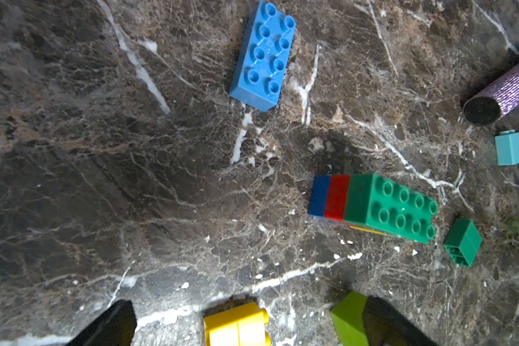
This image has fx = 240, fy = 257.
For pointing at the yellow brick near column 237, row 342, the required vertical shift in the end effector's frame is down.
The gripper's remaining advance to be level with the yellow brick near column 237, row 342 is 0.029m.
